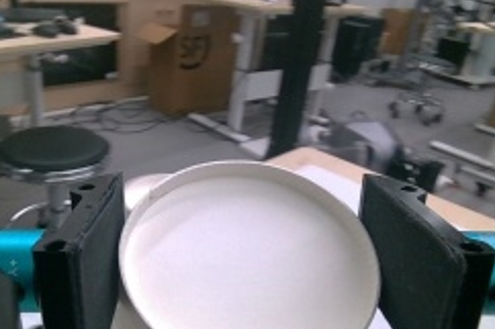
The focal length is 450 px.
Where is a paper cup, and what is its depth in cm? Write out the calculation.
Pixel: (252, 289)
Endpoints: (119, 304), (375, 304)
Apparent span = 375 - 119 = 256 px
Real span ≈ 4.9 cm
Distance = focal length * real span / apparent span = 450 * 4.9 / 256 = 8.6 cm
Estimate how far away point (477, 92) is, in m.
4.206
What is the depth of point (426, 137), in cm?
291.4
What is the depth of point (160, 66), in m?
2.746
